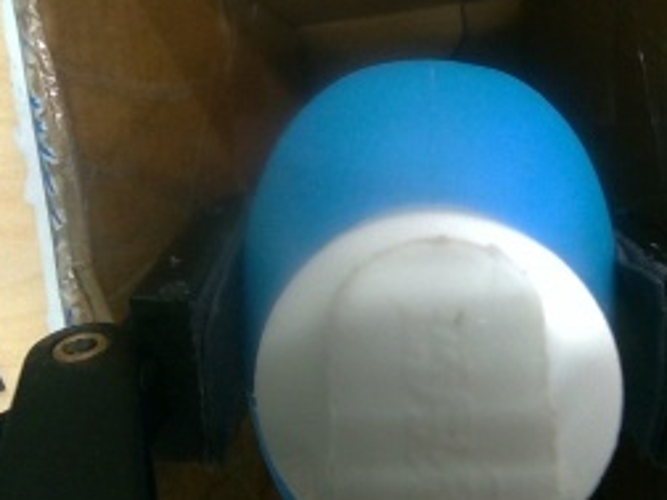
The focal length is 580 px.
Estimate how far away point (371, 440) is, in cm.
6.3
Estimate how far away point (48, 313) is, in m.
0.286
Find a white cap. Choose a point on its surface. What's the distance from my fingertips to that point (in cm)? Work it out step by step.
Where the fingertips would meet: pixel (404, 234), depth ≈ 11.4 cm
White cap: pixel (438, 390), depth ≈ 6.3 cm
Ahead = object depth − fingertip depth = 6.3 − 11.4 = -5.1 cm
Right of the fingertips ≈ -0.1 cm
Down from the fingertips ≈ 1.4 cm
Distance = √(ahead² + right² + down²) = √((-5.1)² + (-0.1)² + 1.4²) = 5.3 cm
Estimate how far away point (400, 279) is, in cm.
6.5
